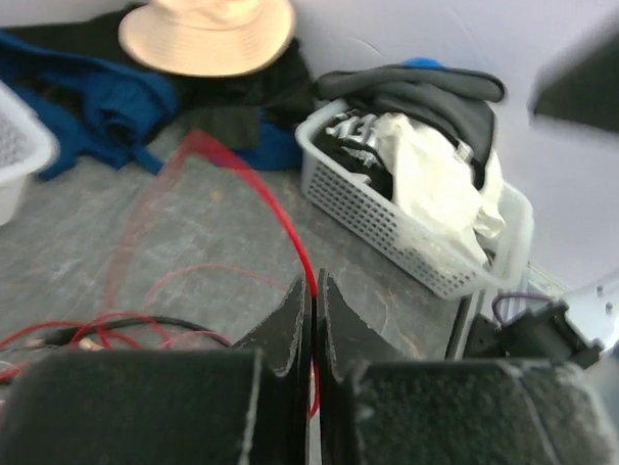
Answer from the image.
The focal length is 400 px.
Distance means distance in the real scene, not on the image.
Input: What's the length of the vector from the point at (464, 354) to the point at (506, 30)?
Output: They're about 17.7 inches apart.
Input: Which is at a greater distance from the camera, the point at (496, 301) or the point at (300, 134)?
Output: The more distant is the point at (496, 301).
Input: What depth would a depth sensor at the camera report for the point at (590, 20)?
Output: That's 19.7 inches.
